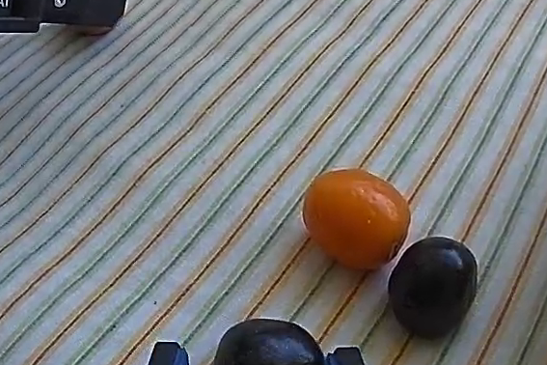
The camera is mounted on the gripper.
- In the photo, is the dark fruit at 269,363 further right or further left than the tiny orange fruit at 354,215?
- left
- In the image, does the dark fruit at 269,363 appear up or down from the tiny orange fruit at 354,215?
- down
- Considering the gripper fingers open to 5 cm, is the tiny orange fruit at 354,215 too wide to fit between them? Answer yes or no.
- no
